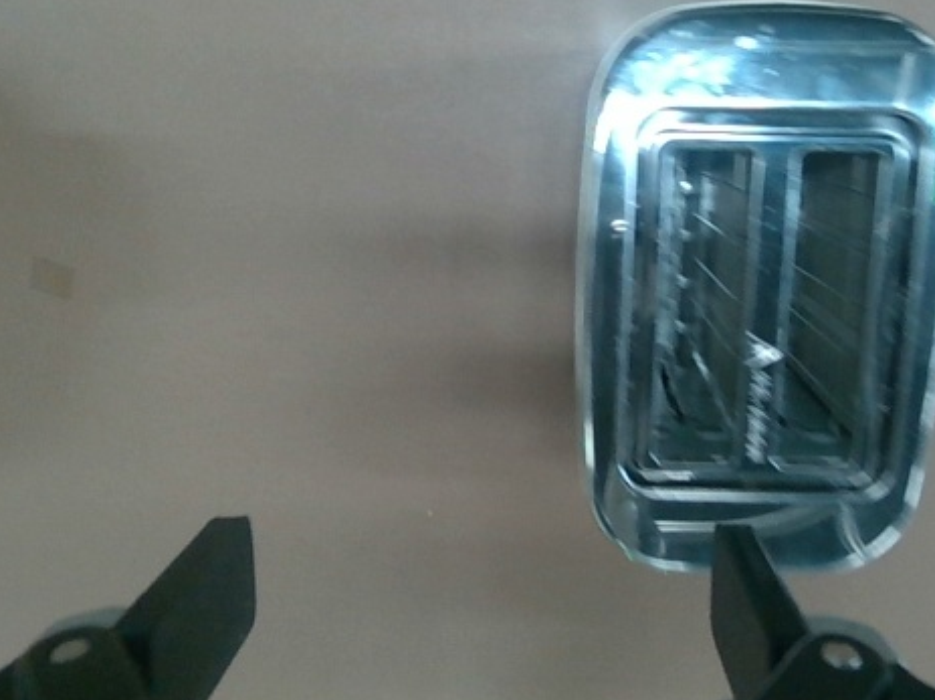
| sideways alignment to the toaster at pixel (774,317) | Right 110 millimetres. |
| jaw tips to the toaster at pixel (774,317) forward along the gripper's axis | 168 millimetres. |
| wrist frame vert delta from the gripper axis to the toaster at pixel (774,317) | Up 15 millimetres. |
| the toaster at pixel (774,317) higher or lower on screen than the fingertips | Higher. |
